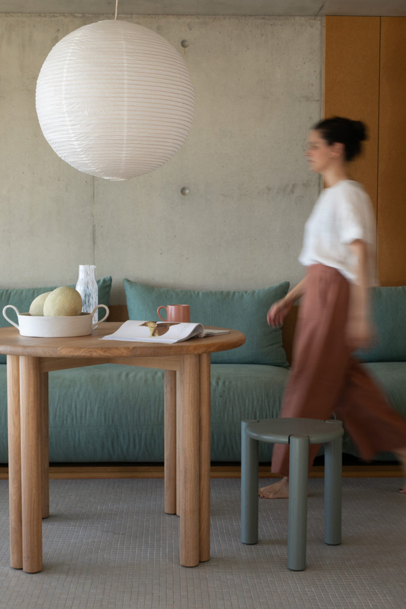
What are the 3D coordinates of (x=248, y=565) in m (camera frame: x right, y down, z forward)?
(0.15, 0.86, 2.01)

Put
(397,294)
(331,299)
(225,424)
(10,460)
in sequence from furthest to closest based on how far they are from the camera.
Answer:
(397,294), (225,424), (331,299), (10,460)

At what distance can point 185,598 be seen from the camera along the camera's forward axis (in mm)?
1803

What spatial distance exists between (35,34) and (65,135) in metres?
1.98

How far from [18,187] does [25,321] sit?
1.94 meters

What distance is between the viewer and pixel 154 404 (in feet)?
9.23

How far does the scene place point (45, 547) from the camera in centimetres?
215

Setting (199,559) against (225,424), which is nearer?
(199,559)

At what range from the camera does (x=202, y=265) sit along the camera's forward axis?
3.81m

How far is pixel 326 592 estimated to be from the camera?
1.84m

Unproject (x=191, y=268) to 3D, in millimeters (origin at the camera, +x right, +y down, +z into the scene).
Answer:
(-73, -225, 3811)

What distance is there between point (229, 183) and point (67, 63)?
1.87m

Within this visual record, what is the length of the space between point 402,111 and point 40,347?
2.90 metres

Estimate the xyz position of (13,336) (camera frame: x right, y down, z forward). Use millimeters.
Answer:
(-633, 108, 2055)

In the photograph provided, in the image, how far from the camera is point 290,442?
1957 mm

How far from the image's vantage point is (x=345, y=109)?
3.75 meters

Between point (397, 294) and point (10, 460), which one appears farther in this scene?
point (397, 294)

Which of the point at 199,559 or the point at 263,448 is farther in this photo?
the point at 263,448

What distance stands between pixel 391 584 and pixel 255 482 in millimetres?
529

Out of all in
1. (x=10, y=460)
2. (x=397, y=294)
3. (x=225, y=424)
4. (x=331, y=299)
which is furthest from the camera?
(x=397, y=294)

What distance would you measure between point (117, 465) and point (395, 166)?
2.42 meters

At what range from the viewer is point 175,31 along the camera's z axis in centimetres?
370

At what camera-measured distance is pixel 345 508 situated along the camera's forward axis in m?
2.52
